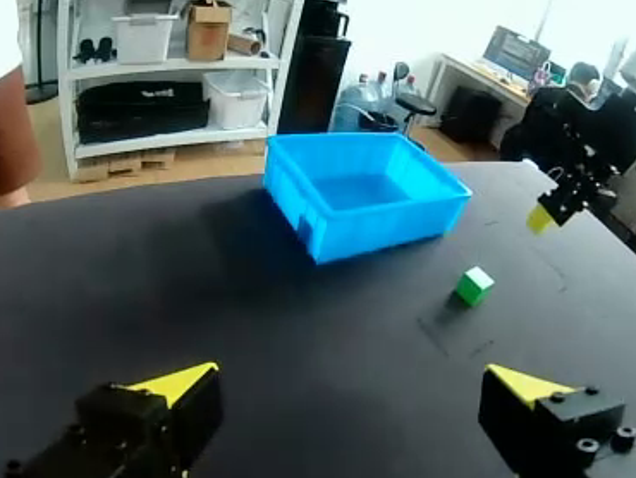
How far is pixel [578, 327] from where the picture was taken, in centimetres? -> 38.6 cm.
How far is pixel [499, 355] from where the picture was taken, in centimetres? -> 33.4 cm.
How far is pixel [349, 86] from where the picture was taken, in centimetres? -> 219.9 cm.
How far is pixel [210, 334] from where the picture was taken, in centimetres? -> 29.8 cm.
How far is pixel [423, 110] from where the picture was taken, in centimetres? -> 227.0 cm.
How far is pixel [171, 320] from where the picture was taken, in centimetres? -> 29.8 cm.
